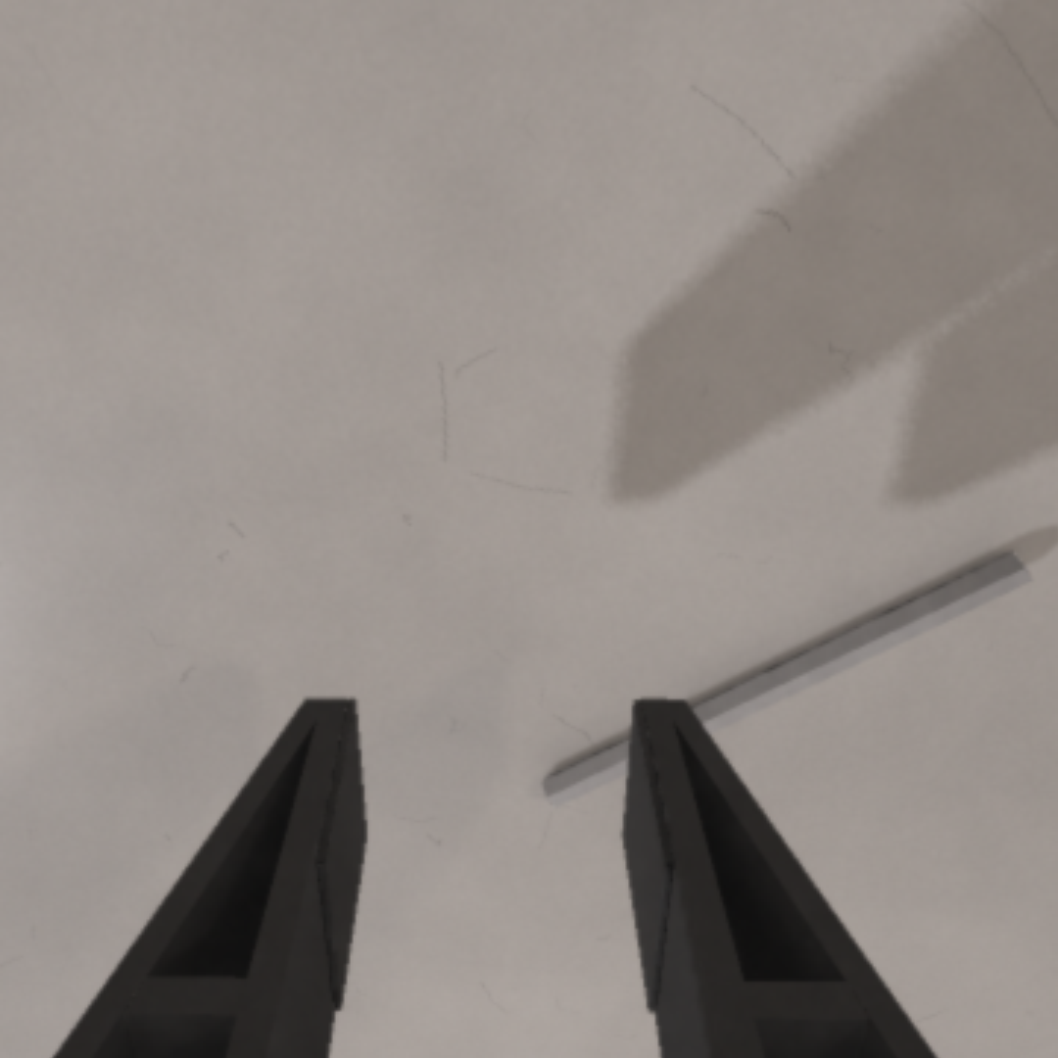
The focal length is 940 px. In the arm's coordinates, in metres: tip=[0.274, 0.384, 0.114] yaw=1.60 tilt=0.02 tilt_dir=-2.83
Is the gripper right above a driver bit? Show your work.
Driver bit: at (812, 665)
Where the gripper would land: (495, 612)
Offset right in the picture ≈ 0.038 m
Offset up in the picture ≈ -0.004 m
Picture right, in the arm's axes = (cos(yaw), sin(yaw)) = (cos(1.60), sin(1.60)) = (-0.029, 1.000)
Picture up, in the arm's axes = (-sin(yaw), cos(yaw)) = (-1.000, -0.029)
Move = offset right · picture right + offset up · picture up = 0.038 · (-0.029, 1.000) + (-0.004) · (-1.000, -0.029) = (0.003, 0.038) m
Target = tip + move = (0.274, 0.384) + (0.003, 0.038) = (0.277, 0.422) m
Length of the move = √(0.003² + 0.038²) = 0.038 m
Lined up (within 0.02 m)? 0.038 ≥ 0.02, so no
